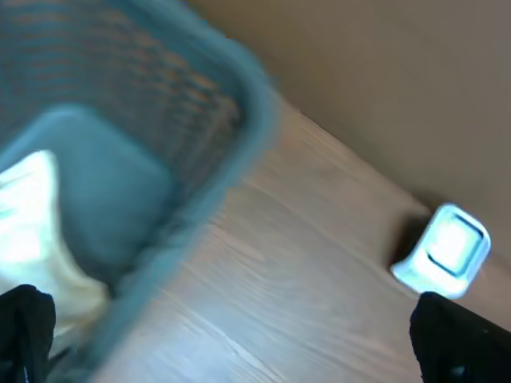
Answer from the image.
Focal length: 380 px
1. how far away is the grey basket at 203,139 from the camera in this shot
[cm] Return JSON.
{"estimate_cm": 42.3}
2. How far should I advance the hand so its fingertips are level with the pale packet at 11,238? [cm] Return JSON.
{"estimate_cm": 27.9}
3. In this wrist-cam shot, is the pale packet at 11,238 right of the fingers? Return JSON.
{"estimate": false}
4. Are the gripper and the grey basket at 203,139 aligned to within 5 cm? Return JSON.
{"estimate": false}
